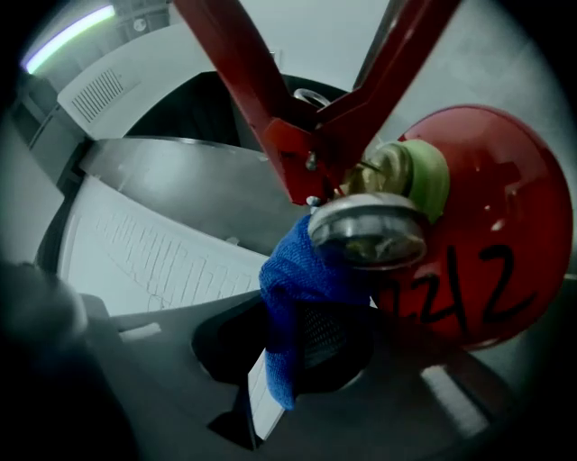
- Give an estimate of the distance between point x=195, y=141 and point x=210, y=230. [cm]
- approx. 51.5 cm
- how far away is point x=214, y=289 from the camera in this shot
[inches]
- approx. 23.4 in
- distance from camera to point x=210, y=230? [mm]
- approx. 438 mm
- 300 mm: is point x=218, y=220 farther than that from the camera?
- yes
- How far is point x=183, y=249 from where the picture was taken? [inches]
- approx. 24.3 in
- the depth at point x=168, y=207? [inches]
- approx. 17.2 in
